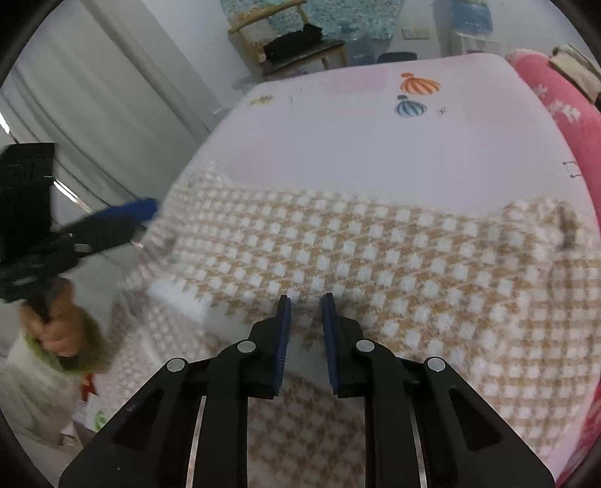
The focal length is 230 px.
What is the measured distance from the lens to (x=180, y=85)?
1.009 m

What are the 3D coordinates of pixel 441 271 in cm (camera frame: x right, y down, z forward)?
(6.8, 1.3, 10.0)

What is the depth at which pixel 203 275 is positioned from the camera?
168 millimetres

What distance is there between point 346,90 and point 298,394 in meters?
0.375

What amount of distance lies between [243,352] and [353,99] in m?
0.321

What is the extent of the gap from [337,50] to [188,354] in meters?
1.093

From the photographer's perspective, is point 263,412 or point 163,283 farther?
point 163,283

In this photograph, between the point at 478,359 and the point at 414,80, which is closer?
the point at 478,359

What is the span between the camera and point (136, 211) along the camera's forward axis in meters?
0.139

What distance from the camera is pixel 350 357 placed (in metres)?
0.071

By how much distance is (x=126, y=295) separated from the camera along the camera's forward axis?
0.654 ft

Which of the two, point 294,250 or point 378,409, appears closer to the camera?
point 378,409

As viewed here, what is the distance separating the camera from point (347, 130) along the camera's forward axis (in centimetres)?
22.4

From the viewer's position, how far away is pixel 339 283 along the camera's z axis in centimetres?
12.5

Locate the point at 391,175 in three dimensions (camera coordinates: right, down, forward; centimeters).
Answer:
(7.0, -5.7, 17.4)

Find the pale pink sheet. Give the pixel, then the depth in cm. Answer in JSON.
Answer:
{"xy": [357, 150], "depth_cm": 20.2}

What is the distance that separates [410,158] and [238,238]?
0.158 meters

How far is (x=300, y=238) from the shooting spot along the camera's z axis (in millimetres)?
149
